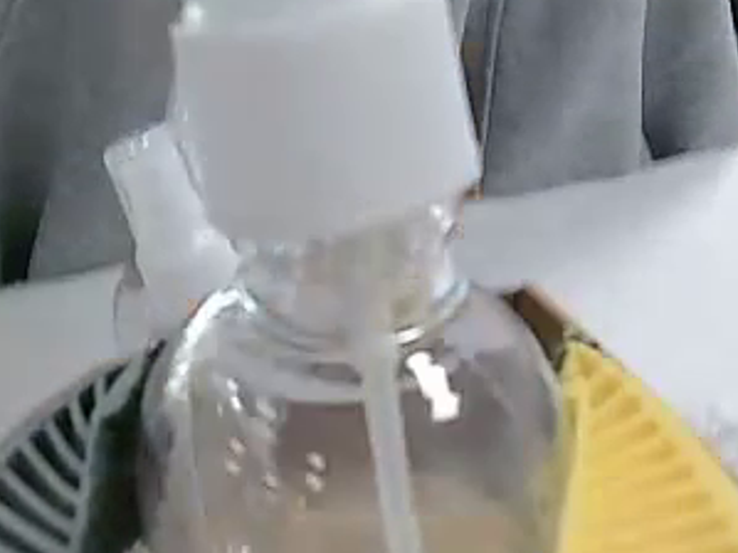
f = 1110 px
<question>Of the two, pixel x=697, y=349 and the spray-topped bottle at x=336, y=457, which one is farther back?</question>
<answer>pixel x=697, y=349</answer>
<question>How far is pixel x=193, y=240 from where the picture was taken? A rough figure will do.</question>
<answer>around 256 mm</answer>
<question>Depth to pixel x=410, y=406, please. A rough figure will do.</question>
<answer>around 101 mm</answer>
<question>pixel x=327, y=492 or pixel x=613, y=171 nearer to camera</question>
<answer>pixel x=327, y=492</answer>
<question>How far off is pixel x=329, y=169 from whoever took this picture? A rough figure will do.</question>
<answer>around 90 mm</answer>
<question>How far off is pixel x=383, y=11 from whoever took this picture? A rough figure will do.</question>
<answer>around 87 mm</answer>
